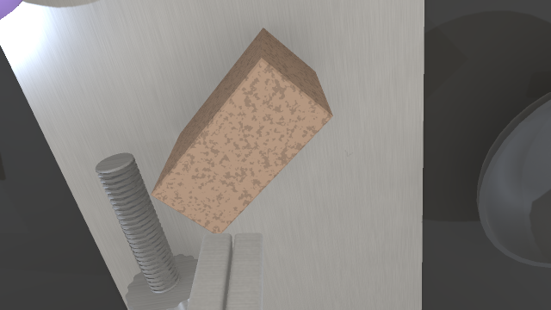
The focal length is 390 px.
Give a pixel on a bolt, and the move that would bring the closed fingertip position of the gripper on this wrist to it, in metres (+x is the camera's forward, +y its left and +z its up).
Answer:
(145, 239), offset (0.106, 0.059, -0.021)

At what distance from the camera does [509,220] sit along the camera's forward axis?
0.24 meters

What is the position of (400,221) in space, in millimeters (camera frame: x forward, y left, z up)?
(250, -80, -42)

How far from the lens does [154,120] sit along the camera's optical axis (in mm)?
215

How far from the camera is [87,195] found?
0.775ft

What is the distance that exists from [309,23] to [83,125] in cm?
13.3

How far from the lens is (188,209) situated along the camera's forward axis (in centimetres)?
16.6

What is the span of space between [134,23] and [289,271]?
0.18 m

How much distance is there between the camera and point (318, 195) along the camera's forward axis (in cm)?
23.9

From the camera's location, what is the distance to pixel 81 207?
0.789ft

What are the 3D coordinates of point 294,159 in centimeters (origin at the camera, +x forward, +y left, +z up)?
(22.8, -1.1, -0.3)

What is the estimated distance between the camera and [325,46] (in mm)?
198

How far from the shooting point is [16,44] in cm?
19.5

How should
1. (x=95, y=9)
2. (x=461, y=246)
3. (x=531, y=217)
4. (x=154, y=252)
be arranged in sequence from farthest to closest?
1. (x=461, y=246)
2. (x=531, y=217)
3. (x=154, y=252)
4. (x=95, y=9)

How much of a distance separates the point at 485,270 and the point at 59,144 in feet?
0.93

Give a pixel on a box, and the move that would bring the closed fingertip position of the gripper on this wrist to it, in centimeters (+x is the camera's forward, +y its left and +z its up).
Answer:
[243,134], offset (4.4, 0.1, 3.3)

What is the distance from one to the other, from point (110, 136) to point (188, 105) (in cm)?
4.9

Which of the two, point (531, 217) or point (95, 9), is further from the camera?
point (531, 217)

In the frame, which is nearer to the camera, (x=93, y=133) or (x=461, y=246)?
(x=93, y=133)
